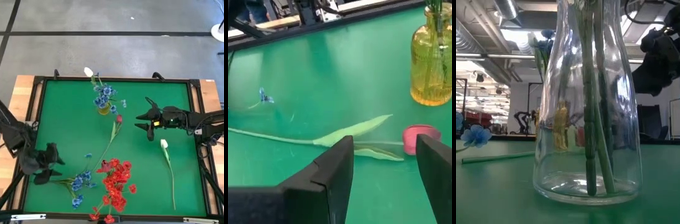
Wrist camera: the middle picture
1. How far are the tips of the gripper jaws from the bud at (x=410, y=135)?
approx. 5.2in
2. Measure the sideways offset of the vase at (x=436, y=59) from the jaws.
3.1in right
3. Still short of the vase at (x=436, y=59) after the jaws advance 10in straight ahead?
no
